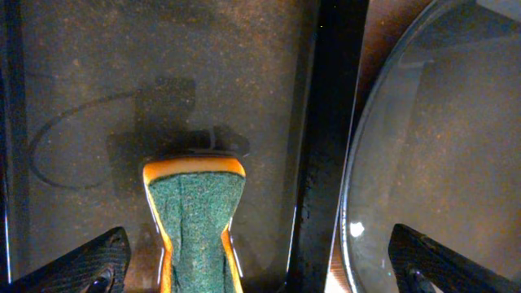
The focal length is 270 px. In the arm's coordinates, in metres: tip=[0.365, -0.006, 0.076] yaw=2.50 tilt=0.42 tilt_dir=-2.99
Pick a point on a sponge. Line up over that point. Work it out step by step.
Sponge: at (195, 216)
Spot straight below the gripper: (231, 195)
Error right in the image ≈ -0.019 m
Error up in the image ≈ -0.009 m
Image right, in the arm's axes = (cos(yaw), sin(yaw)) = (cos(2.50), sin(2.50)) = (-0.801, 0.598)
Image up, in the arm's axes = (-sin(yaw), cos(yaw)) = (-0.598, -0.801)
Move = error right × image right + error up × image up = -0.019 × (-0.801, 0.598) + (-0.009) × (-0.598, -0.801) = (0.021, -0.004) m
New position = tip + move = (0.365, -0.006) + (0.021, -0.004) = (0.386, -0.010) m
Distance to move = √(0.021² + (-0.004)²) = 0.021 m
Lined up already (within 0.02 m)? 0.021 ≥ 0.02, so no
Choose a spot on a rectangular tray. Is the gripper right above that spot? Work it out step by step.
Rectangular tray: at (97, 97)
Spot straight below the gripper: (231, 195)
Error right in the image ≈ -0.068 m
Error up in the image ≈ 0.051 m
Image right, in the arm's axes = (cos(yaw), sin(yaw)) = (cos(2.50), sin(2.50)) = (-0.801, 0.598)
Image up, in the arm's axes = (-sin(yaw), cos(yaw)) = (-0.598, -0.801)
Move = error right × image right + error up × image up = -0.068 × (-0.801, 0.598) + 0.051 × (-0.598, -0.801) = (0.024, -0.082) m
New position = tip + move = (0.365, -0.006) + (0.024, -0.082) = (0.389, -0.088) m
Distance to move = √(0.024² + (-0.082)²) = 0.085 m
Lined up (within 0.02 m)? 0.085 ≥ 0.02, so no
